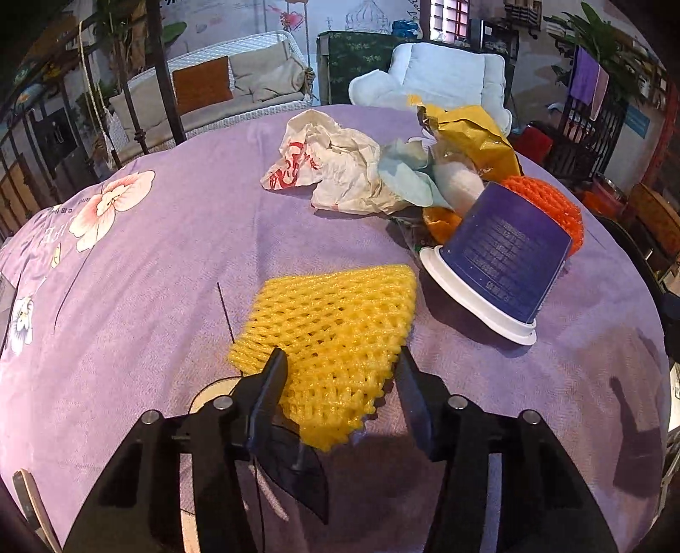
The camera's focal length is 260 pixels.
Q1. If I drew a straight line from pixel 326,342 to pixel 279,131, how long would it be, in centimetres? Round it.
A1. Estimated: 27 centimetres.

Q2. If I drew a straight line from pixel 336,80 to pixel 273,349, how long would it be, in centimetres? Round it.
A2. Estimated: 214 centimetres.

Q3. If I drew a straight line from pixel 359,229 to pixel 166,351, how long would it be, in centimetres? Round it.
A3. Estimated: 15 centimetres.

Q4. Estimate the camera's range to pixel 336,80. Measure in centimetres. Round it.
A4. 154 centimetres, roughly.

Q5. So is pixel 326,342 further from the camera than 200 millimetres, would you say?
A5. No.

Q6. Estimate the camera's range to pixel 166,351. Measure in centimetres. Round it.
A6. About 13 centimetres.

